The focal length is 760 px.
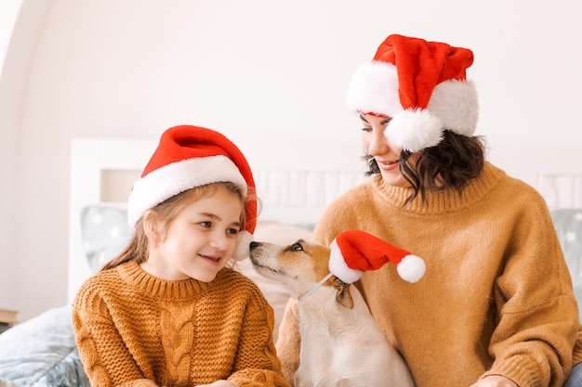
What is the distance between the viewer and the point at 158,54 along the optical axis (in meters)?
2.54

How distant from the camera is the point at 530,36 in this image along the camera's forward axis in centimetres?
238

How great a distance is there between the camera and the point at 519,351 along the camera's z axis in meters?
1.35

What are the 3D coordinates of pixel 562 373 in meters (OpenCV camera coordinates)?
(0.49, 0.33, 1.37)

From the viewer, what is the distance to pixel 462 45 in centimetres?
241

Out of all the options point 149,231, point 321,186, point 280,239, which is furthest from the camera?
point 321,186

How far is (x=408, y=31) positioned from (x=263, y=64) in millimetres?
484

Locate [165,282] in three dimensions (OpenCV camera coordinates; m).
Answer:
(-0.23, 0.16, 1.36)

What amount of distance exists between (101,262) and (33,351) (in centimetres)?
48

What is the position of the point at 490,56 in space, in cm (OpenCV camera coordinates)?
(63, -44, 239)

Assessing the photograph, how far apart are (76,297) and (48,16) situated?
1539mm

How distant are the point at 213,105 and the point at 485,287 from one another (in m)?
1.34

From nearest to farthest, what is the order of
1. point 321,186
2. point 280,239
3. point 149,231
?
point 149,231 < point 280,239 < point 321,186

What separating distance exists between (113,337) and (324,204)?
1176 mm

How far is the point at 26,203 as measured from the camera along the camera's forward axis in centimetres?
265

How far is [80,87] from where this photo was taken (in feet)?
8.51

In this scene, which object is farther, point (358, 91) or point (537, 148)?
point (537, 148)

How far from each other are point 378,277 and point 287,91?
1121mm

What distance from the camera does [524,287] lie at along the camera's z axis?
4.61 ft

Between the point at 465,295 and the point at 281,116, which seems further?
the point at 281,116

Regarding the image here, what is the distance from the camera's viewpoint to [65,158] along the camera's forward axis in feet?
8.61

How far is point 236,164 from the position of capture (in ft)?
4.66

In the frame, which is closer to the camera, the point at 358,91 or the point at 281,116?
the point at 358,91
